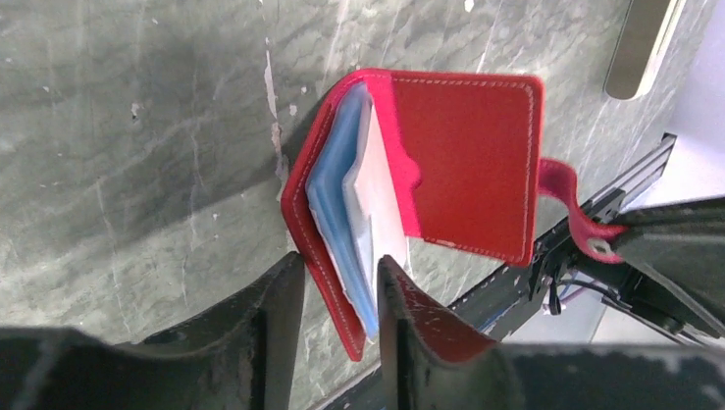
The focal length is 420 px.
### In this photo, does the spot at (192, 137) lie less than 0.07m from the point the shot was taken from?
(A) Yes
(B) No
(B) No

### What is the depth value of the spot at (250, 156)?
(A) 0.077m
(B) 0.166m
(B) 0.166m

### Range to the spot at (694, 248)?
(A) 0.087m
(B) 0.137m
(C) 0.055m
(B) 0.137m

### In this picture, how far from the camera is the spot at (702, 25)?
(A) 0.499m
(B) 0.240m
(A) 0.499m

### Depth check: which is nearer the camera, the spot at (548, 280) or the spot at (220, 1)?
(A) the spot at (548, 280)
(B) the spot at (220, 1)
(B) the spot at (220, 1)

### How far is the spot at (185, 377) from me, looking through this camera?
(A) 0.213m
(B) 0.045m
(C) 0.098m
(B) 0.045m

### Tell me the distance between the spot at (702, 25) and the spot at (694, 248).
(A) 0.739m
(B) 0.360m
(C) 0.515m
(D) 1.058m
(C) 0.515m

